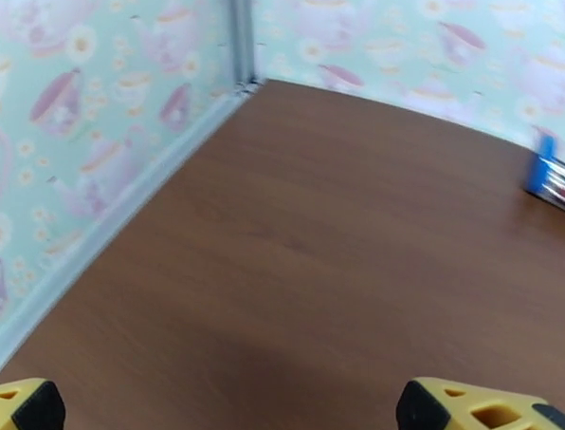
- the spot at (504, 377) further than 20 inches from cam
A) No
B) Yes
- A
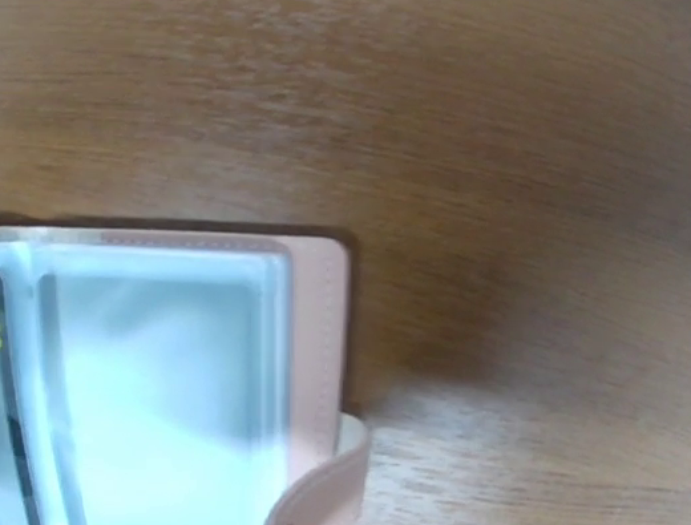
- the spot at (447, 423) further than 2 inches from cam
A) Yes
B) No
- A
